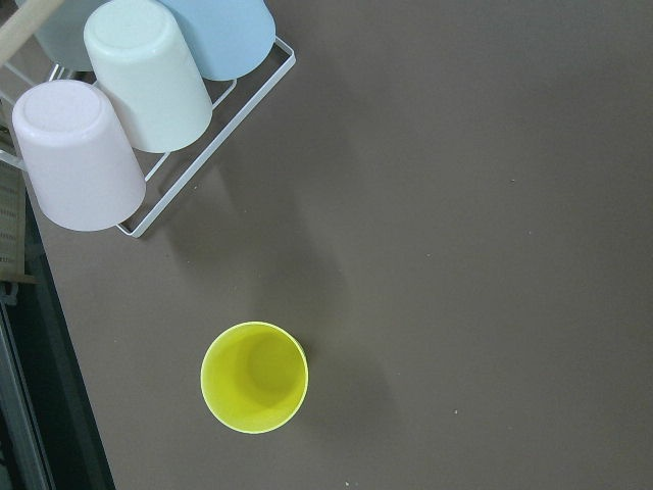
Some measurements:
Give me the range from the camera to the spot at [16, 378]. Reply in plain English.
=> The spot at [16, 378] has a depth from the camera of 1176 millimetres.
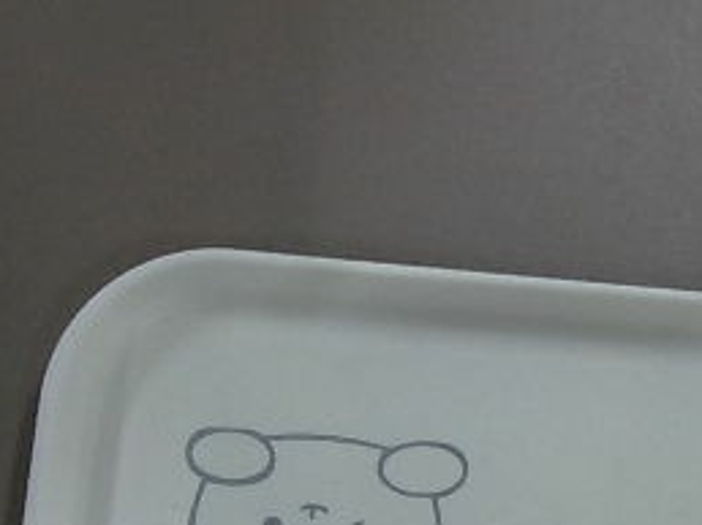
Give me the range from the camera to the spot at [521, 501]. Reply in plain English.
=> The spot at [521, 501] has a depth from the camera of 269 millimetres.
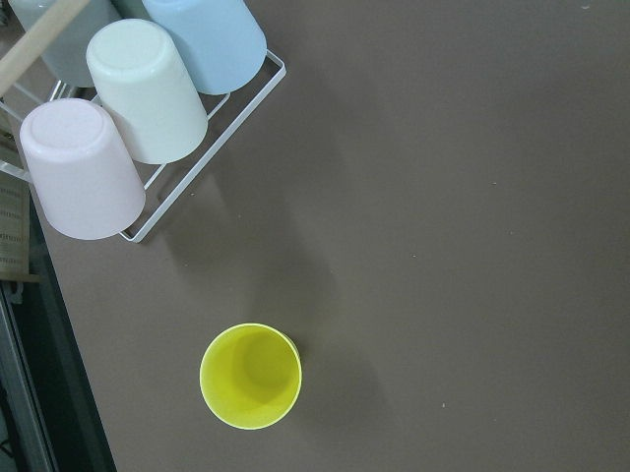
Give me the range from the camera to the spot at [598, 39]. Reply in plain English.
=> The spot at [598, 39] has a depth from the camera of 437 millimetres.
